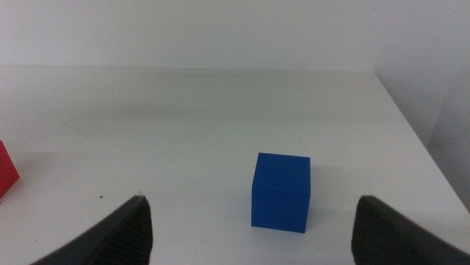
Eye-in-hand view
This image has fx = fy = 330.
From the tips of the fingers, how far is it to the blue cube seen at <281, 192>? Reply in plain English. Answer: Right now, the blue cube seen at <281, 192> is 165 millimetres from the gripper tips.
